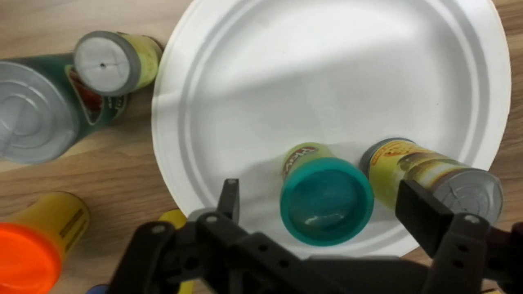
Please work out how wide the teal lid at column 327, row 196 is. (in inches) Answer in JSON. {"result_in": 1.9}
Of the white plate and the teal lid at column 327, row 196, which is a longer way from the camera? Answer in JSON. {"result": "white plate"}
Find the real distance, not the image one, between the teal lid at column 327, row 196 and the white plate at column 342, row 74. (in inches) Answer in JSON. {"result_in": 3.1}
